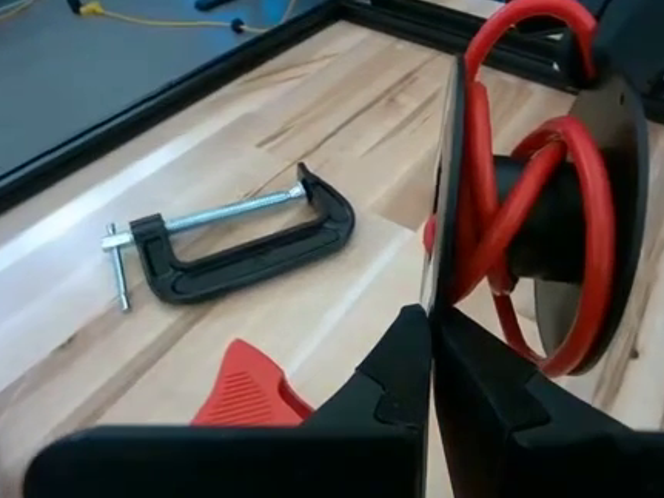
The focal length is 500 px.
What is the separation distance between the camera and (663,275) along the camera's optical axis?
343mm

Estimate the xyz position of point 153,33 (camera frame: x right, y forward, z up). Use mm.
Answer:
(-884, 2546, 1076)

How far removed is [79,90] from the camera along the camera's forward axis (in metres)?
2.181

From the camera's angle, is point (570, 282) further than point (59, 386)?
No

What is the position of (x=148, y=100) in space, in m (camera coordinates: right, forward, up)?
(-0.172, 0.484, 0.140)

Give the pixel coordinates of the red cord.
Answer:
[530,195]

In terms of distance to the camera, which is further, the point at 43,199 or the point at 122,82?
the point at 122,82

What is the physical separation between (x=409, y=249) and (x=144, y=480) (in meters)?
0.341

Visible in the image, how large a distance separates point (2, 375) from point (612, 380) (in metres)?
0.366

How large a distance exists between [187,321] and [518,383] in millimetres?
292

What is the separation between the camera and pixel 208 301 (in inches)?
13.48

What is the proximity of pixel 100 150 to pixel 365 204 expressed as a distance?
23.9cm

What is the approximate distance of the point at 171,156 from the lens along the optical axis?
1.483ft

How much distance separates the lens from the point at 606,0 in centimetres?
11.2

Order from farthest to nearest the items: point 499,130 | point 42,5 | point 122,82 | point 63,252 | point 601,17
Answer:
point 42,5 → point 122,82 → point 499,130 → point 63,252 → point 601,17

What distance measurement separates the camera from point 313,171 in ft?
1.424

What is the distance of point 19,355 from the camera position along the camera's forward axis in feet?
1.050

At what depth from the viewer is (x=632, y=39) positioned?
0.107 meters
